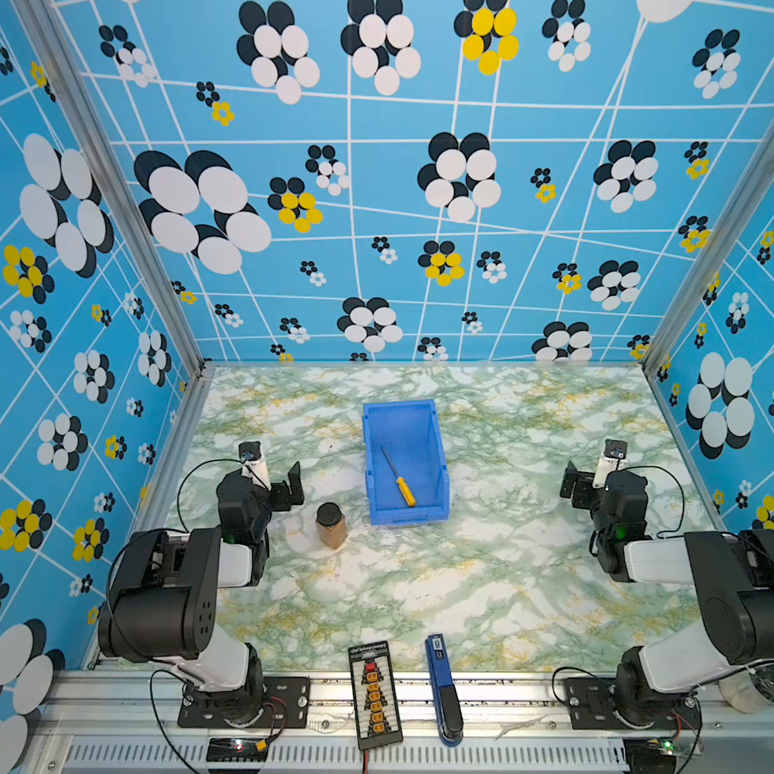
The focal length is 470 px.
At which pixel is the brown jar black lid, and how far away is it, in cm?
(331, 522), 84.7 cm
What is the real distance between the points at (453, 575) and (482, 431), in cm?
34.4
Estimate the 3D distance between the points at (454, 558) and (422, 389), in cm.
43.2
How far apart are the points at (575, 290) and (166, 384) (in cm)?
98.9
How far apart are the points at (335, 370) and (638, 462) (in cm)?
73.9
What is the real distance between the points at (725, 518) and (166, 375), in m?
1.284
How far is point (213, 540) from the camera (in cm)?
51.5
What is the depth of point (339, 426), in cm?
110.7
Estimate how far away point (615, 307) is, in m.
1.134
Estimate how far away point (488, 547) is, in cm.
91.7
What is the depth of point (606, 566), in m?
0.719
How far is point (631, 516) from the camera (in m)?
0.728
